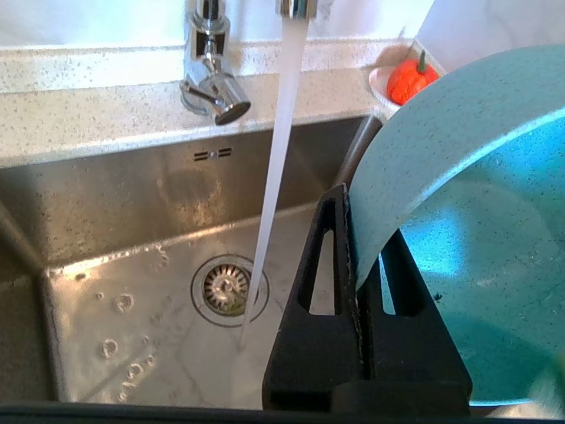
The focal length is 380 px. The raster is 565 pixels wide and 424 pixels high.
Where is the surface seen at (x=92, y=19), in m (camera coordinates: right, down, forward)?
(-0.204, -0.207, 0.427)

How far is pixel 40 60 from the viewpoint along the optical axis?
0.435 meters

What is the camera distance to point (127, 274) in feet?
1.904

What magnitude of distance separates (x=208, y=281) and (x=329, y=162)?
0.278 meters

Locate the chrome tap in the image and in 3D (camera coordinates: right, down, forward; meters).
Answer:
[209,77], at (-0.081, -0.150, 0.435)

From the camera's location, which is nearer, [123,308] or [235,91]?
[235,91]

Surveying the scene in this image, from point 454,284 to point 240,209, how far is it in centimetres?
49.0

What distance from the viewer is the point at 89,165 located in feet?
1.472

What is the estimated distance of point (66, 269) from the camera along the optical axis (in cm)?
56.4

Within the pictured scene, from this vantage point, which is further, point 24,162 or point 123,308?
point 123,308

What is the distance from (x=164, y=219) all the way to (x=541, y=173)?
512mm

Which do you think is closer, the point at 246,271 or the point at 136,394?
the point at 136,394

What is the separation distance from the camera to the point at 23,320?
44.1cm

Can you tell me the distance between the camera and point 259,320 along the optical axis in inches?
22.96

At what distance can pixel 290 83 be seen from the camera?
0.831 feet

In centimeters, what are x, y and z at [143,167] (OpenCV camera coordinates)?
(-17.2, -5.5, 48.8)

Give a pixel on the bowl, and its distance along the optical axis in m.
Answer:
(522, 206), 0.167 m

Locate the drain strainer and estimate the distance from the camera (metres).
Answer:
(228, 289), 0.604 metres

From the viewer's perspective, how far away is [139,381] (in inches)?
19.89

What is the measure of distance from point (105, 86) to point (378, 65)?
0.443m

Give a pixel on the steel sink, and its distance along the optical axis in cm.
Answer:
[110, 194], 49.6 cm
